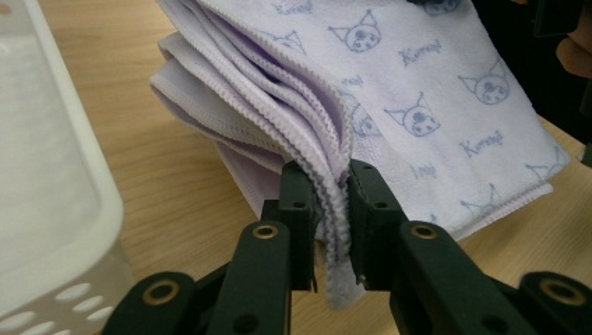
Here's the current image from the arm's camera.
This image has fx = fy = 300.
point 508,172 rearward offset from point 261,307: 0.124 m
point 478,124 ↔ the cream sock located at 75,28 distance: not found
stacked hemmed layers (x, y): 334,231
